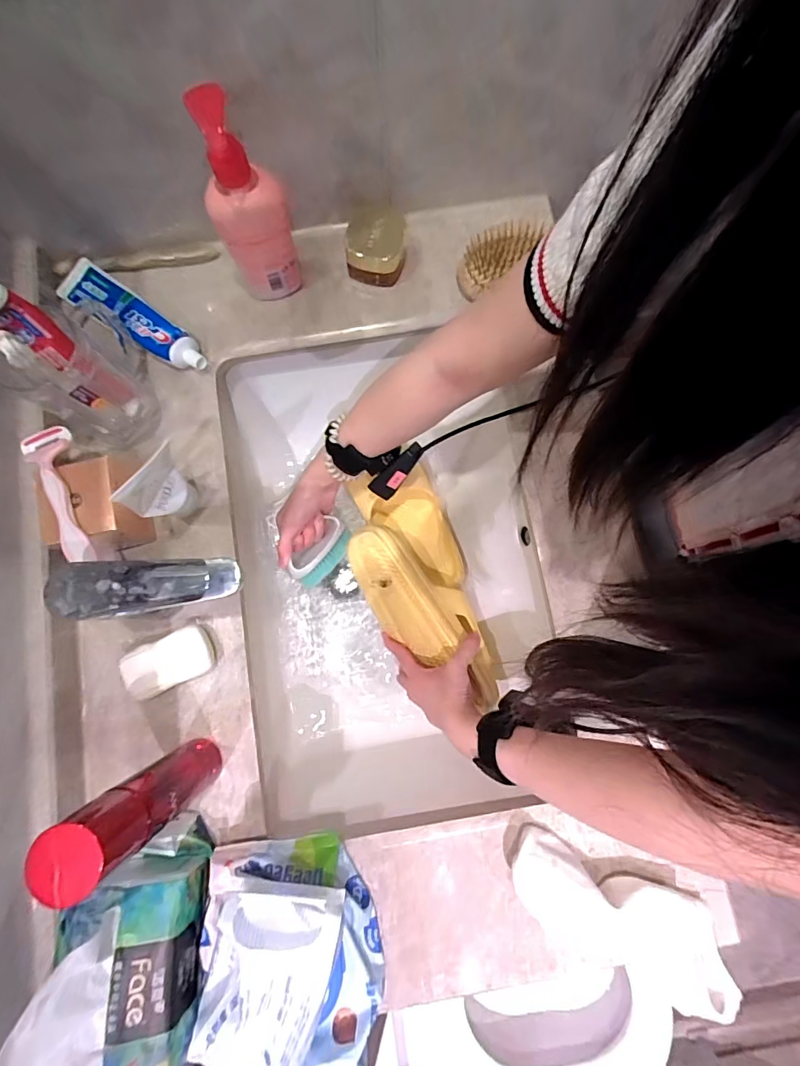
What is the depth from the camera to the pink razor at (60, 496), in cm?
39.8
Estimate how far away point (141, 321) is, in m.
0.47
